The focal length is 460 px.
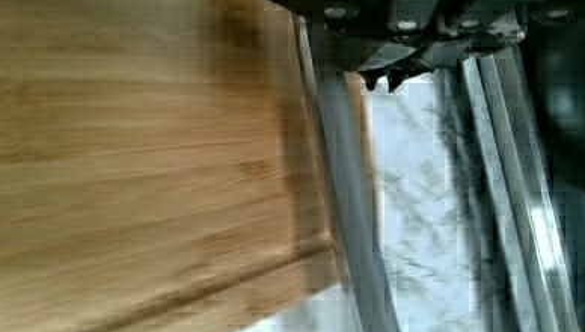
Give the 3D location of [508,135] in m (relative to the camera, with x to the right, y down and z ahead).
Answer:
(0.140, -0.020, 0.300)

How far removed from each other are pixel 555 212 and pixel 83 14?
282mm

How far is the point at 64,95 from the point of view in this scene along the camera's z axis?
127mm

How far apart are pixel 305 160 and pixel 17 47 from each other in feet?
0.34

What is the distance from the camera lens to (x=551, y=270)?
0.28 metres

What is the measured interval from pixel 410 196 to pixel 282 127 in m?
0.12

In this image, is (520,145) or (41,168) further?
(520,145)

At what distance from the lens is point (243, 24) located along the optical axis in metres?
0.18

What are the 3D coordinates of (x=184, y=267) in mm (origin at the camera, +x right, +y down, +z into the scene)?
(-33, 31, 142)

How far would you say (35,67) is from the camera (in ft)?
0.40

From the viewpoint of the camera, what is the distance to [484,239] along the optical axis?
327 millimetres

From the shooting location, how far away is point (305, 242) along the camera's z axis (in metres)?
0.18

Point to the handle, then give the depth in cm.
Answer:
(344, 213), 15.4 cm

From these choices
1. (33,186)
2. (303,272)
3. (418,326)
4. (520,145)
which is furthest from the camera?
(520,145)

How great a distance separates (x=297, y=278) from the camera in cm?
17.3

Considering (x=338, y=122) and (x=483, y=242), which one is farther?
(x=483, y=242)

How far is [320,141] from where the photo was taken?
16.1cm

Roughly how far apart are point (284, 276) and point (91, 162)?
0.08 metres
